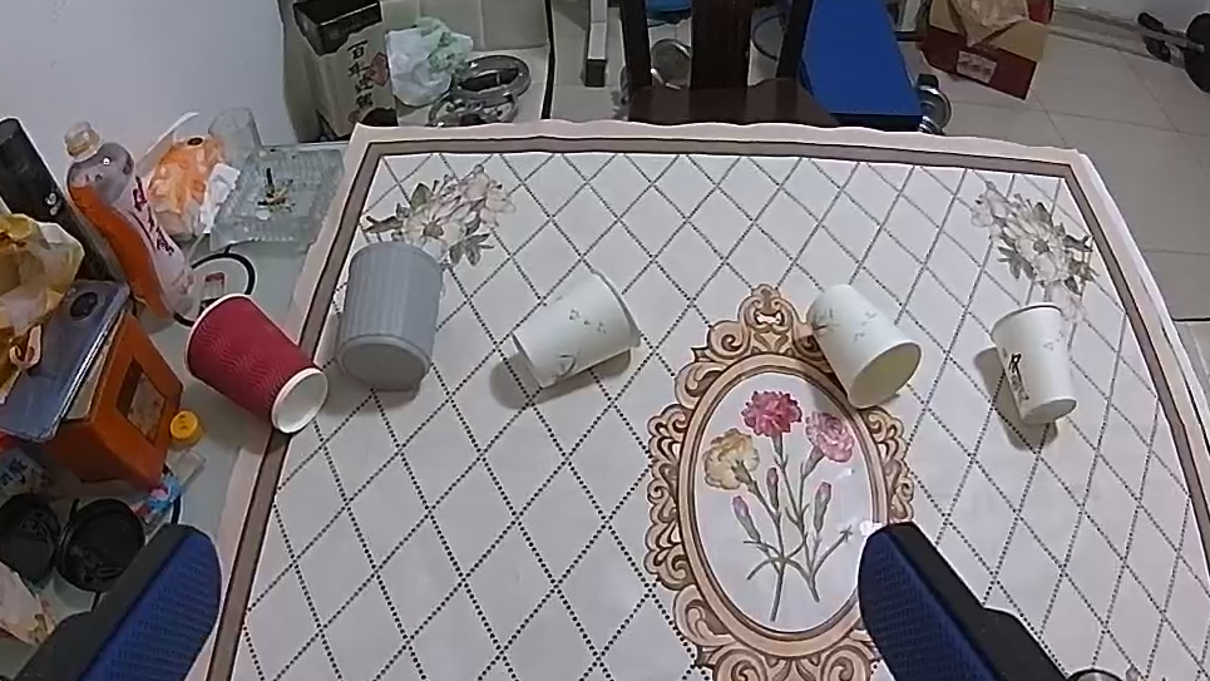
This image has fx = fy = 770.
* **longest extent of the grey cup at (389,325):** 0.128 m.
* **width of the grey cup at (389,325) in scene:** 0.079 m.
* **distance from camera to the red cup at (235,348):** 0.609 m.
